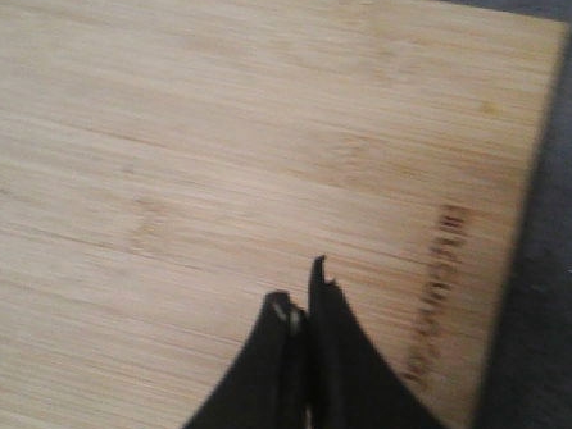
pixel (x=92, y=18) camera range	10.9 inches
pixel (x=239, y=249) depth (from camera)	10.0 inches
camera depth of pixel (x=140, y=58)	10.7 inches
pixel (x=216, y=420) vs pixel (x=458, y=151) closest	pixel (x=216, y=420)
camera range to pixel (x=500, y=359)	10.0 inches
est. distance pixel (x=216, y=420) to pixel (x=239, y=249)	7.0 inches
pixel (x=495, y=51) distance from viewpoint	10.0 inches
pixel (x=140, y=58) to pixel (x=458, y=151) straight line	5.5 inches
